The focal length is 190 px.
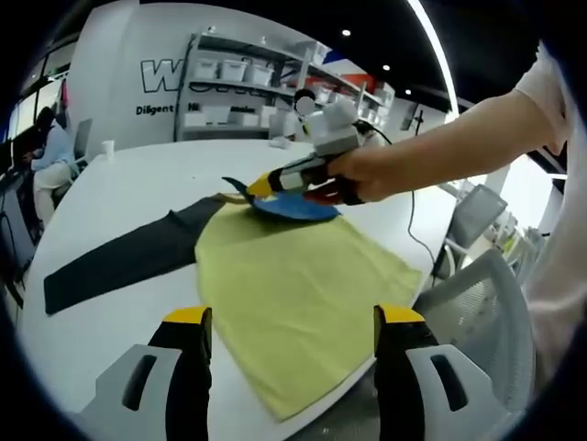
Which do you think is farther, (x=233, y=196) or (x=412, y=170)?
(x=233, y=196)

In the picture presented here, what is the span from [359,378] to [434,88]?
5.827m

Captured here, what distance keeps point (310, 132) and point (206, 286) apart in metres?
0.250

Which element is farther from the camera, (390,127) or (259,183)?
(390,127)

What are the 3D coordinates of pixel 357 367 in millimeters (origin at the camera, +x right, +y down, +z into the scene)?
(71, 175, 174)

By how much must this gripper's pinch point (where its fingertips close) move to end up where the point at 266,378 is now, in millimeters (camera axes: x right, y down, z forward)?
(-29, 112, 24)

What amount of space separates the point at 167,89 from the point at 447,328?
2.940 metres

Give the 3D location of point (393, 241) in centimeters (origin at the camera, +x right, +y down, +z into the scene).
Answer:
(23.7, 5.2, 44.0)

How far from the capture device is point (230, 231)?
13.25 inches

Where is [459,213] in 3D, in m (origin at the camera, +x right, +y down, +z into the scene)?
(1.000, -0.040, 0.896)

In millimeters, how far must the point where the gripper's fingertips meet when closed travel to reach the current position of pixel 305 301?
140

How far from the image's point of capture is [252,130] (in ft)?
7.337

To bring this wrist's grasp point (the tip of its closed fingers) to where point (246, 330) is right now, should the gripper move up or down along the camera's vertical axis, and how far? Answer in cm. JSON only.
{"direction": "down", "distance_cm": 7.6}

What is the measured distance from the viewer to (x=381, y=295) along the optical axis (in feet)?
0.924

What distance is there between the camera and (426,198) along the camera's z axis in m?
0.926

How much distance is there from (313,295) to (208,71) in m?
2.301

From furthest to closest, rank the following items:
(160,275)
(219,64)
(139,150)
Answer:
(219,64) → (139,150) → (160,275)

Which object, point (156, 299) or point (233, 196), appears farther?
point (233, 196)

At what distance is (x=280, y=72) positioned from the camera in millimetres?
2441

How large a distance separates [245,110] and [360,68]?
10.403ft

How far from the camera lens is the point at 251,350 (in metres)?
0.174

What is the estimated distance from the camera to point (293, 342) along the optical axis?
0.194 metres

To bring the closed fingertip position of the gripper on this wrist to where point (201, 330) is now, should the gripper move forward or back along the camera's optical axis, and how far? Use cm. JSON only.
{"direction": "back", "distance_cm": 4.9}

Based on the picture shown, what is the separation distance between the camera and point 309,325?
0.218 m

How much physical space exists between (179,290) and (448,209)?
4.122 ft

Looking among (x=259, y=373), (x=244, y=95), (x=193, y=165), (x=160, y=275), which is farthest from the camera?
(x=244, y=95)

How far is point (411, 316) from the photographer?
0.268 feet
